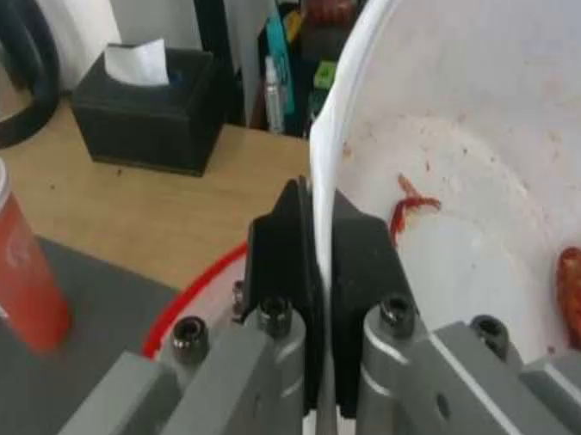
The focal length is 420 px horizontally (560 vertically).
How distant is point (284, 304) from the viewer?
93 millimetres

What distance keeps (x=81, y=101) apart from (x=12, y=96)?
18.0cm

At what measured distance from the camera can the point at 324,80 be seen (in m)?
1.051

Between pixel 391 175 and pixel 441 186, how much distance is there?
0.091 feet

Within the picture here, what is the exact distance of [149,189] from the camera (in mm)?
641

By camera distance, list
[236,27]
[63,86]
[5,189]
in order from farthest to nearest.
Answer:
[236,27], [63,86], [5,189]

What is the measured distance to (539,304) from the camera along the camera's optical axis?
0.663ft

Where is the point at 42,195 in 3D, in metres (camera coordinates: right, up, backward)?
(-0.394, 0.026, -0.649)

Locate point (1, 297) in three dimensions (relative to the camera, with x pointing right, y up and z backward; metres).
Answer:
(-0.301, -0.062, -0.422)

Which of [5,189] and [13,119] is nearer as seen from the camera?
[5,189]

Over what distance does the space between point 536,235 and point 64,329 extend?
509 mm

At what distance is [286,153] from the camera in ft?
2.193

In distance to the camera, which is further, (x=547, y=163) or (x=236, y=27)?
(x=236, y=27)

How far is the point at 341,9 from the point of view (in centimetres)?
106.4

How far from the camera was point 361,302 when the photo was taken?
96 millimetres

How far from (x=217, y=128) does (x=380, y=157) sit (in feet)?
1.703

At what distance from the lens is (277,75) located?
90.6 centimetres

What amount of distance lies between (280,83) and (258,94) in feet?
0.614

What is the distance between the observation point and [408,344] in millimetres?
87

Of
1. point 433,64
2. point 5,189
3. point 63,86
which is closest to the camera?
point 433,64

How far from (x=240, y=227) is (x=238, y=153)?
0.397ft

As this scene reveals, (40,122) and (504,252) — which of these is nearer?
(504,252)

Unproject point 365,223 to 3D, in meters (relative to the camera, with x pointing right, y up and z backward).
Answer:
(0.021, -0.001, -0.121)
